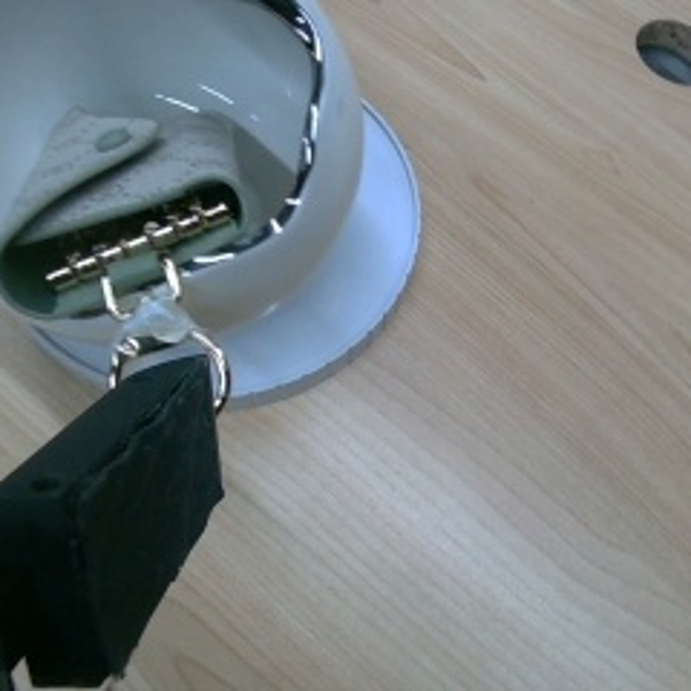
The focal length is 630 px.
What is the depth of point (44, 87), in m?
0.222
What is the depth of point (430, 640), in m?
0.217
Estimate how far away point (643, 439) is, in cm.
25.7
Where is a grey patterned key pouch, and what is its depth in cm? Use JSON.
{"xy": [128, 200], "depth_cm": 15.7}
